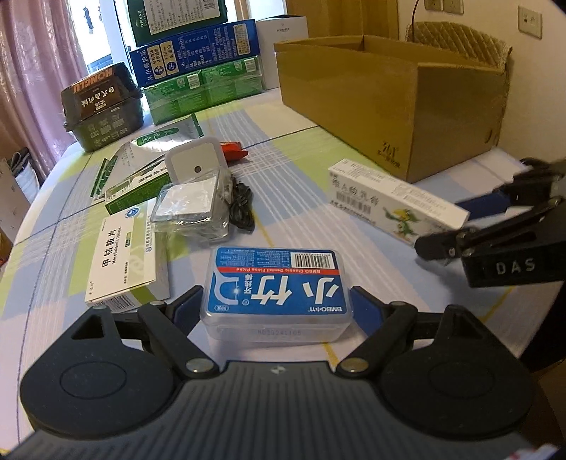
Input: If the red packet at (234, 154) were moved to exactly where the wrapped adapter is, would it look smaller in the photo? Format: JSON
Output: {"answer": "no"}
Input: Suppose the wrapped adapter and a cup placed at the exact middle of the image trade positions. Which way does the cup travel, left or right? Format: JSON
Output: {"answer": "left"}
Input: If the dark tub at (103, 106) were dragged vertically to the bottom of the photo, would the bottom-left quarter contain it? Format: JSON
Output: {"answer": "yes"}
